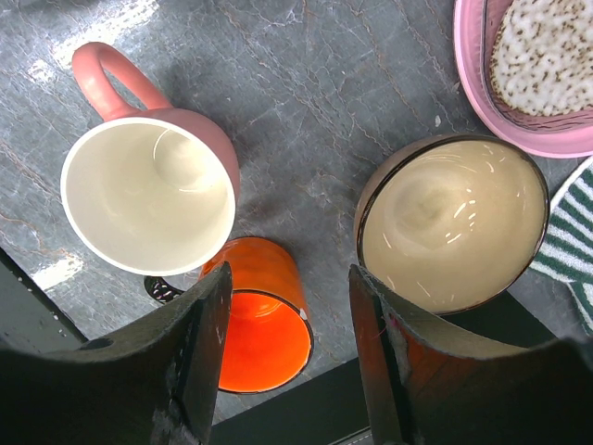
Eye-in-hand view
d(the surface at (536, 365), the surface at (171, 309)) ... 3.3 inches
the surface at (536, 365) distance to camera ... 1.6 inches
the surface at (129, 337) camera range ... 3.0 inches
